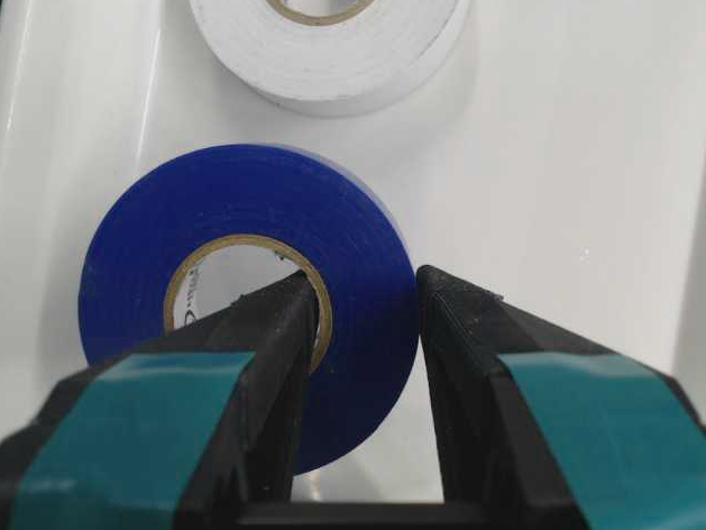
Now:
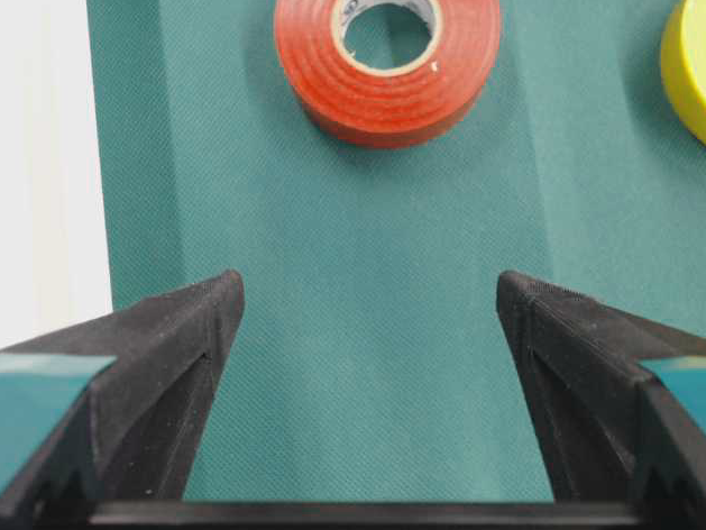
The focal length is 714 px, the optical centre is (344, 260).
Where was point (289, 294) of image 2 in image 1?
out of view
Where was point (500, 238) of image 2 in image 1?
out of view
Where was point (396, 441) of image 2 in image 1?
out of view
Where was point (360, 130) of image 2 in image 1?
out of view
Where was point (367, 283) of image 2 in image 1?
out of view
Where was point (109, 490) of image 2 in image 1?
on the gripper
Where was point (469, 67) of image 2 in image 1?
out of view
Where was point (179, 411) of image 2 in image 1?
on the gripper
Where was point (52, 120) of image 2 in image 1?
out of view
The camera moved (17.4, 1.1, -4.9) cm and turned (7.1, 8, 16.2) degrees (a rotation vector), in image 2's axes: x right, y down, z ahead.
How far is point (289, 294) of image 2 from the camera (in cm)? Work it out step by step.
In image 1: out of view, so can't triangulate
Depth by eye ≈ 24.1 cm
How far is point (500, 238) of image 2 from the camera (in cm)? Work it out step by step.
In image 1: out of view, so can't triangulate
Depth by eye ≈ 24.1 cm
